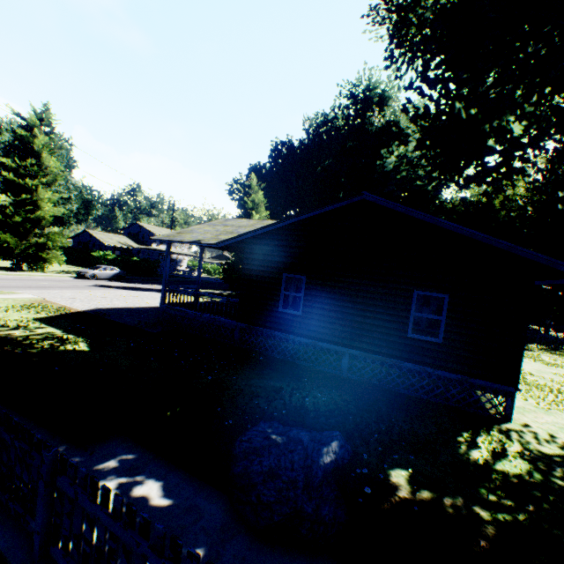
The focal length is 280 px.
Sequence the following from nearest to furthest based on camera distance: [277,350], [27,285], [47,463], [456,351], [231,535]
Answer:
1. [47,463]
2. [231,535]
3. [456,351]
4. [277,350]
5. [27,285]

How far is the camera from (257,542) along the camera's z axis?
4.82m

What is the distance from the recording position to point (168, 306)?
14.7 m

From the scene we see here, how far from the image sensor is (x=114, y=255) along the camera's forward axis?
4769cm

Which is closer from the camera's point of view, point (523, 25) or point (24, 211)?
point (523, 25)

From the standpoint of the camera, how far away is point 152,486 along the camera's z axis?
5688 mm

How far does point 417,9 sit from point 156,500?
20.3 metres

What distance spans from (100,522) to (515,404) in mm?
12604

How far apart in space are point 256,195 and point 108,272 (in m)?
19.3

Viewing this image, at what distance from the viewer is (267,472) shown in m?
5.23

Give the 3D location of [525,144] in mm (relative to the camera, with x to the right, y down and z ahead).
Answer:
(9761, -5525, 11297)

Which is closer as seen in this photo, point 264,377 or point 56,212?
point 264,377

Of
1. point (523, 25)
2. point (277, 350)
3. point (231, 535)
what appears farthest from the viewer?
point (277, 350)

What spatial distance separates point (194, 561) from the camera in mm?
2271

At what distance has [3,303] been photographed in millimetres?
15258

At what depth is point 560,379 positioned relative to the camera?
14016mm

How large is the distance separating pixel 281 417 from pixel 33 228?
3801cm

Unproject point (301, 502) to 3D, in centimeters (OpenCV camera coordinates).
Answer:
(34, 374, 478)

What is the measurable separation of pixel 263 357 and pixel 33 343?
828cm

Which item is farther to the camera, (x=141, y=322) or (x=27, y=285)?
(x=27, y=285)

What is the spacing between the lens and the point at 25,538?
3.42 m

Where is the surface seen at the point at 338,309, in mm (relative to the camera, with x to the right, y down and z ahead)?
(2165, 1057, 10742)

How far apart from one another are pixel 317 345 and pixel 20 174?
3693 cm
